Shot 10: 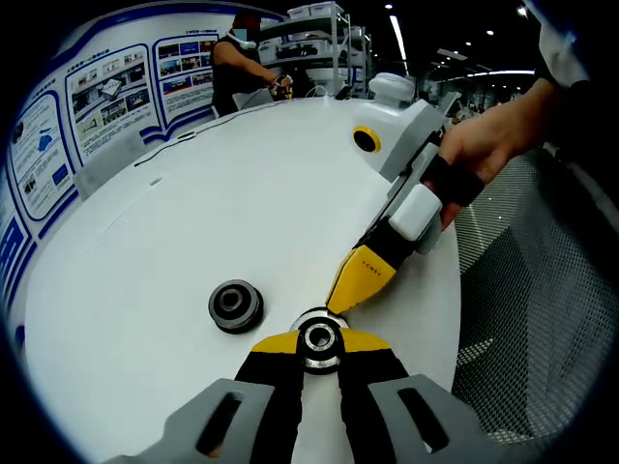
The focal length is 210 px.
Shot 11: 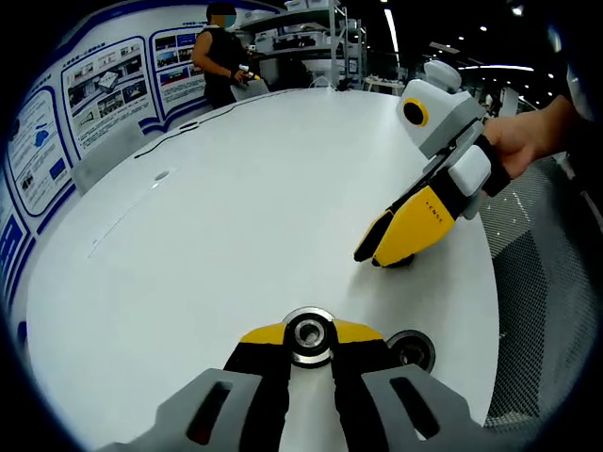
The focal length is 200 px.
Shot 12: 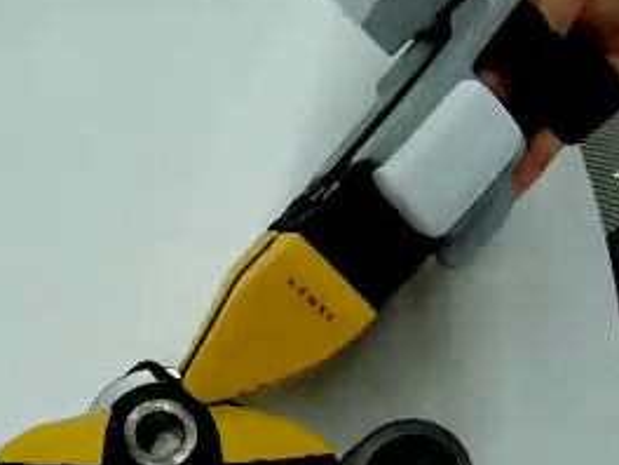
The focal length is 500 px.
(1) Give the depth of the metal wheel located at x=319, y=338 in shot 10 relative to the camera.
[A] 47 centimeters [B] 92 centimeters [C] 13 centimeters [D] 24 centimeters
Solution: [C] 13 centimeters
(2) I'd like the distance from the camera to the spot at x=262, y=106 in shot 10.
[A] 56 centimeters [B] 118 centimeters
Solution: [B] 118 centimeters
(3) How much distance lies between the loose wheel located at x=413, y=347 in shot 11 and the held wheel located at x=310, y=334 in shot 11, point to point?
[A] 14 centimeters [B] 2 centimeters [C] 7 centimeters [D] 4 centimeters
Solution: [C] 7 centimeters
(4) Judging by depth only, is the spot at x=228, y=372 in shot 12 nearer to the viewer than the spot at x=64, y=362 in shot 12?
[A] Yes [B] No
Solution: [A] Yes
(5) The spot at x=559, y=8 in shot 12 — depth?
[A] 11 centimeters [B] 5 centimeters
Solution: [A] 11 centimeters
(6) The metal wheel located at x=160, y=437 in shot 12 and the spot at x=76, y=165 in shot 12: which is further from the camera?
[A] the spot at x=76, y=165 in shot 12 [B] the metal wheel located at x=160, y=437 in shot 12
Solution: [A] the spot at x=76, y=165 in shot 12
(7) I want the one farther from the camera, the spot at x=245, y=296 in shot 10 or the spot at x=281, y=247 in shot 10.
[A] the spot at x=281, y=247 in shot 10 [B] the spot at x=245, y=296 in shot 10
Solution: [A] the spot at x=281, y=247 in shot 10
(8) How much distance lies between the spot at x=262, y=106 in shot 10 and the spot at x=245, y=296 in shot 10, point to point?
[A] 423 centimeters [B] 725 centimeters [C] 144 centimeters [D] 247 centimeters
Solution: [C] 144 centimeters
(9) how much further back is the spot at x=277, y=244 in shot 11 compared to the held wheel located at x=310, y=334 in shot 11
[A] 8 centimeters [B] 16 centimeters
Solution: [A] 8 centimeters
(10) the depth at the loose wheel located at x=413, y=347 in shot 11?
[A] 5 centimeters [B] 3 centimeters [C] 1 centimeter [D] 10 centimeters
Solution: [D] 10 centimeters
